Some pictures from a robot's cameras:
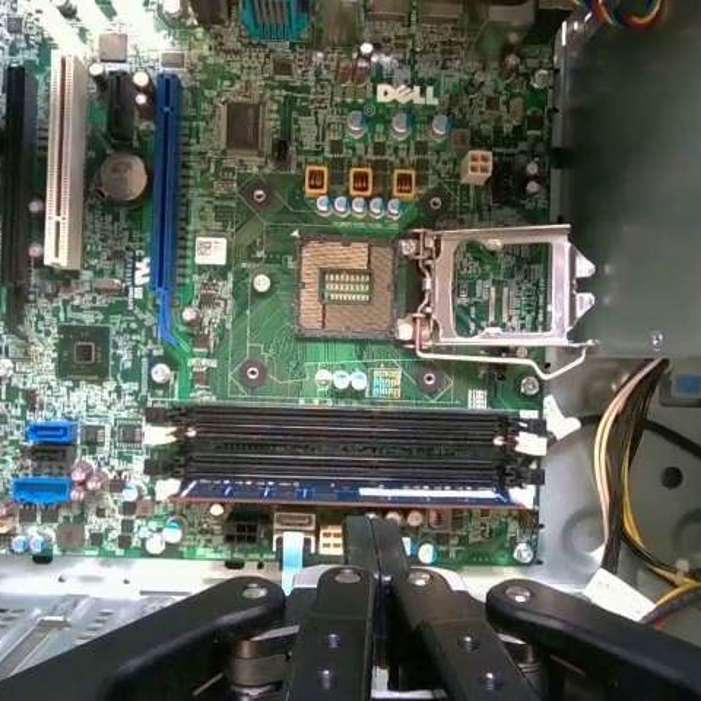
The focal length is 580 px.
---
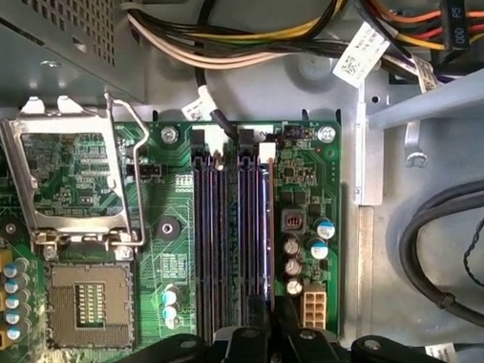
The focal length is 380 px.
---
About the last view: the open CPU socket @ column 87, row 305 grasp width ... 40 millimeters
